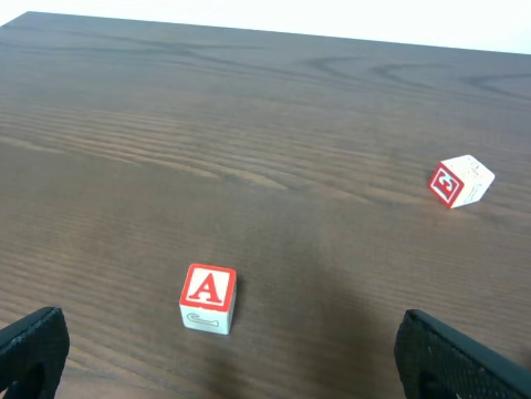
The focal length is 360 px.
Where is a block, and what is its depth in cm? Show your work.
Position in the image: (207, 303)
Opposite edges: (202, 330), (213, 266)
Span in pixels = sqrt((213 - 202)^2 + (330 - 266)^2) = 65 px
True span: about 4.1 cm
Depth = focal length * true span / span in pixels = 360 * 4.1 / 65 = 22.7 cm
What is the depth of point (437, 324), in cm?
8.2
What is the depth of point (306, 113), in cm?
40.1
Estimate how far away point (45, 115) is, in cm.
40.6
